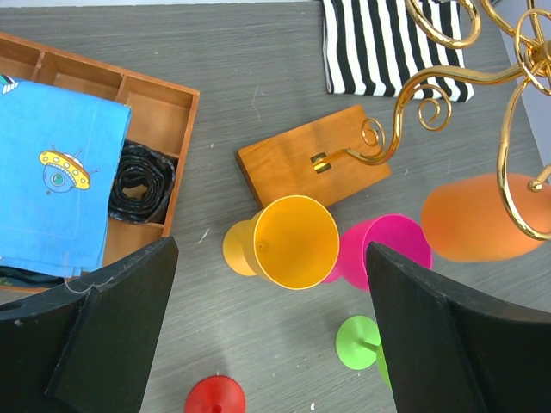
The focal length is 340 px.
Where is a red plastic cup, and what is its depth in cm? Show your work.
Pixel: (217, 395)
Edges: (188, 394), (244, 394)
Size in pixels = 244 - 188 = 56 px
Physical size ~ 6.7 cm
Distance = focal length * physical size / size in pixels = 340 * 6.7 / 56 = 40.7 cm
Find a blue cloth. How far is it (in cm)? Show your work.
Pixel: (62, 137)
Edges: (33, 270), (68, 90)
Size in pixels = sqrt((68 - 33)**2 + (270 - 90)**2) = 183 px
Physical size ~ 17.9 cm
Distance = focal length * physical size / size in pixels = 340 * 17.9 / 183 = 33.3 cm
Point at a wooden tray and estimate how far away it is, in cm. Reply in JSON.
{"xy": [164, 107], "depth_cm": 44.0}
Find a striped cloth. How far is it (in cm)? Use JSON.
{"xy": [375, 47], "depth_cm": 56.0}
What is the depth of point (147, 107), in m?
0.433
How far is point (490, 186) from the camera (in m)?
0.272
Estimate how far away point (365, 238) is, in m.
0.340
